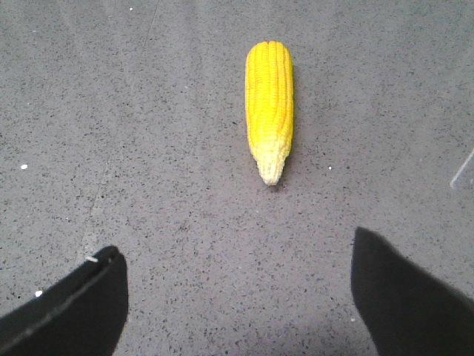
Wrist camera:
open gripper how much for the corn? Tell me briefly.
Close to 4.7 cm.

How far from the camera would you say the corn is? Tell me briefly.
Looks like 34.5 cm.

